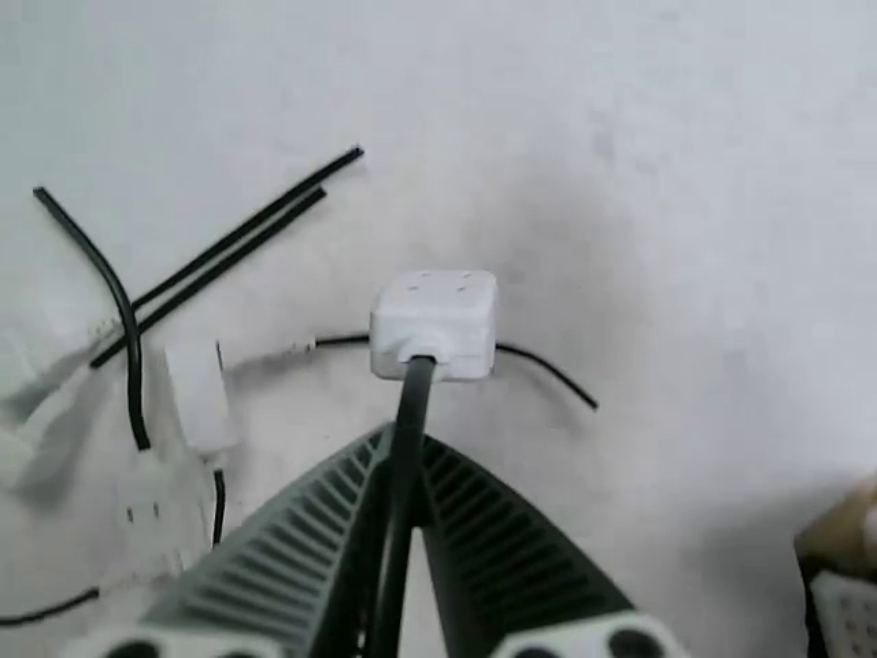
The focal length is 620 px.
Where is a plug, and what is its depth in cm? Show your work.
Location: (436, 314)
Endpoints: (370, 323), (495, 326)
Span in the image = sqrt((495 - 370)**2 + (326 - 323)**2) = 125 px
Physical span ~ 3.1 cm
Distance = focal length * physical span / span in the image = 620 * 3.1 / 125 = 15.4 cm
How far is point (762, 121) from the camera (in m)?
0.264
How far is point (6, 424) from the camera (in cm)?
26.1
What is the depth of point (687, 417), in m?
0.270
